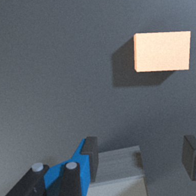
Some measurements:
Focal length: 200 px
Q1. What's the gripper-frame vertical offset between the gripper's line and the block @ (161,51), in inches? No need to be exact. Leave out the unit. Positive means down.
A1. -2

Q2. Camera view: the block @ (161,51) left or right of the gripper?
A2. right

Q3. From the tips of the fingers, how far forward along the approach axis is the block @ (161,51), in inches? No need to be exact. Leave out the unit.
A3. 1

